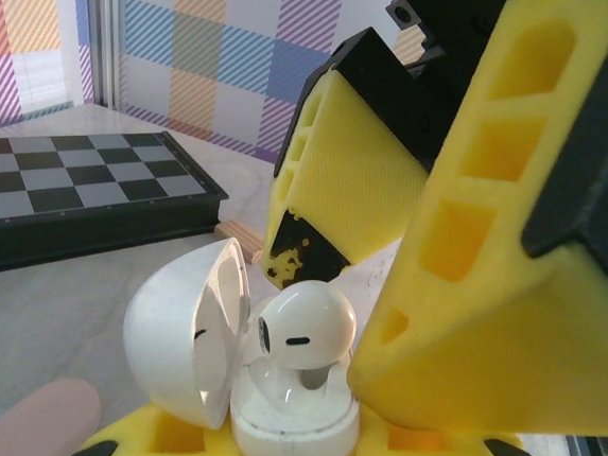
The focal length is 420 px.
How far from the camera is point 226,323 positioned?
72 millimetres

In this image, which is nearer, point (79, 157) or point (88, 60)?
point (79, 157)

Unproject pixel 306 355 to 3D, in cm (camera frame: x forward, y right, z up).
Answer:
(6.6, 0.0, -2.0)

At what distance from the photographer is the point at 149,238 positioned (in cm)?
41.1

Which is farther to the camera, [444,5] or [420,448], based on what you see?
[444,5]

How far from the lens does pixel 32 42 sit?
596 mm

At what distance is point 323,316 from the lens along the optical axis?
0.227ft

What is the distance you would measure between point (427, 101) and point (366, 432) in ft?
0.324

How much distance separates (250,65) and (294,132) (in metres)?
0.591

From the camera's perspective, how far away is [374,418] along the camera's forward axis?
6.5cm

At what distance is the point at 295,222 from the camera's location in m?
0.120

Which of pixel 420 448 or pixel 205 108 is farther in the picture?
pixel 205 108

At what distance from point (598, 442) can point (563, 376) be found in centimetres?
36.6

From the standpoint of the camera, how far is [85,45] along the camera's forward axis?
27.30 inches

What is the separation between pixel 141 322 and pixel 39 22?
2.357ft

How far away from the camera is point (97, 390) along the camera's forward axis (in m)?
0.246

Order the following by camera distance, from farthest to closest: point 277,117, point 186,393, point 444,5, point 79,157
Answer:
point 277,117 > point 79,157 > point 444,5 > point 186,393

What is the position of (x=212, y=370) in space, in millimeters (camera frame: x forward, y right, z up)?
(60, -13, -21)

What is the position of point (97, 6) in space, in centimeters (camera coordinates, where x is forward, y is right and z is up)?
(66.9, -33.4, 35.7)

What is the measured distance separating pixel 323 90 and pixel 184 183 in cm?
35.4

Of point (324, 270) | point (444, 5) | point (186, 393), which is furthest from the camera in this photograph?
point (324, 270)

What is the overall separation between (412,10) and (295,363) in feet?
0.359

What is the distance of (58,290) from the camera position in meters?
0.336
